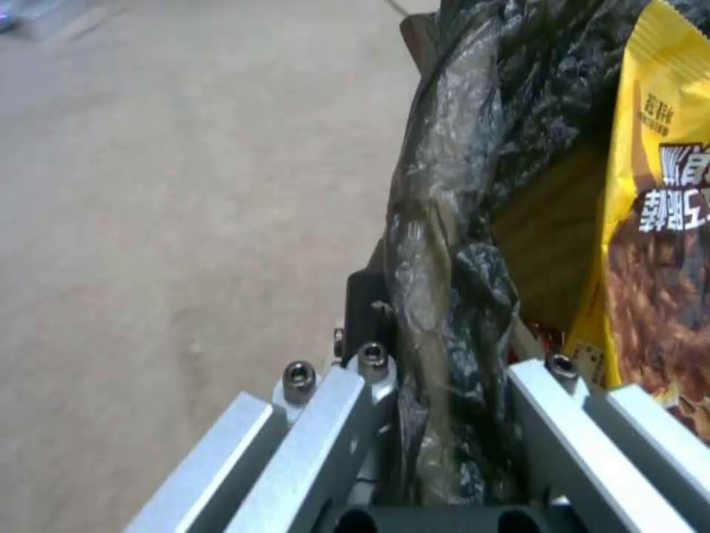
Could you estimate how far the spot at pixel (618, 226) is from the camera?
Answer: I'd estimate 12.6 centimeters.
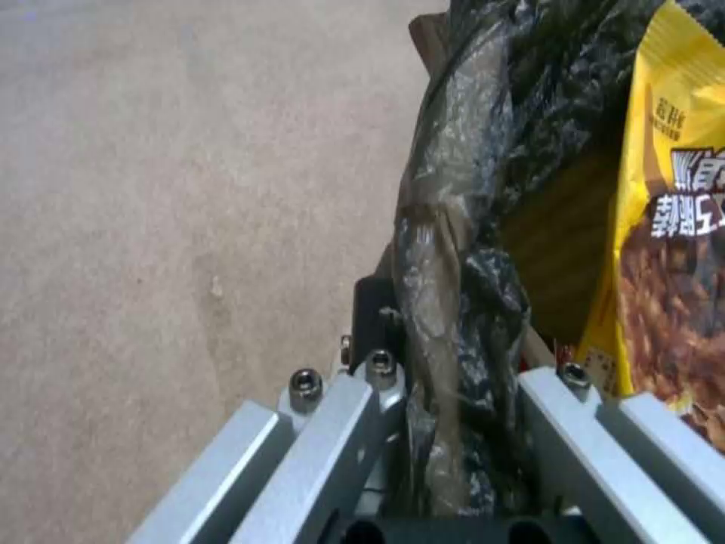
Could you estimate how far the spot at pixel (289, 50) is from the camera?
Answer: I'd estimate 89.2 centimeters.
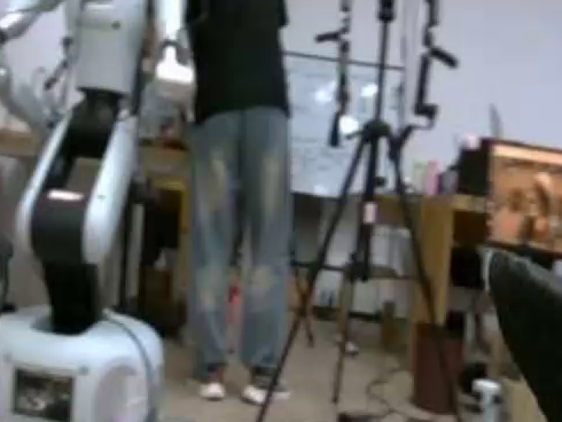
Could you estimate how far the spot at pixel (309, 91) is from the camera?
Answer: I'd estimate 348.4 centimeters.
